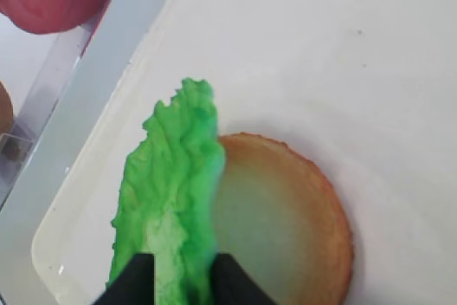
Input: Does pointing the jaws straight at the bright green lettuce leaf require an upward or a downward shift in the gripper camera image?
Output: Up.
Input: Does pointing the jaws straight at the tray at (350, 81) require an upward or a downward shift in the gripper camera image?
Output: Up.
Input: Forward gap along the approach axis between gripper tips and the tray at (350, 81)? No need to be exact.
Output: Roughly 7 centimetres.
Input: How far must I translate sideways so my jaws align with the tray at (350, 81)? No need to be exact.
Output: Right: 7 centimetres.
Input: distance from camera to the bright green lettuce leaf? No need to be exact.
Output: Roughly 12 centimetres.
